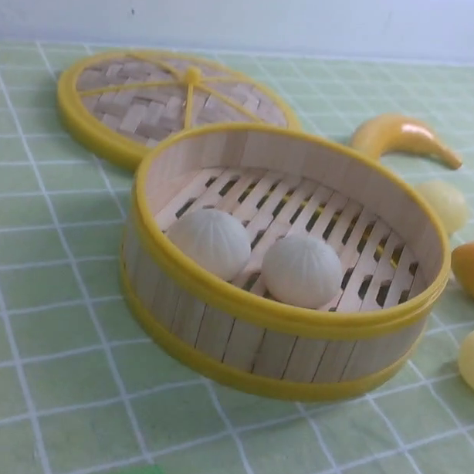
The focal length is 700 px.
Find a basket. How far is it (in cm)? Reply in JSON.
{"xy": [296, 184], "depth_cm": 55.3}
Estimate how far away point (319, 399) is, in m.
0.416
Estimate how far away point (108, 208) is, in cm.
51.0
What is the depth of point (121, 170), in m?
0.556
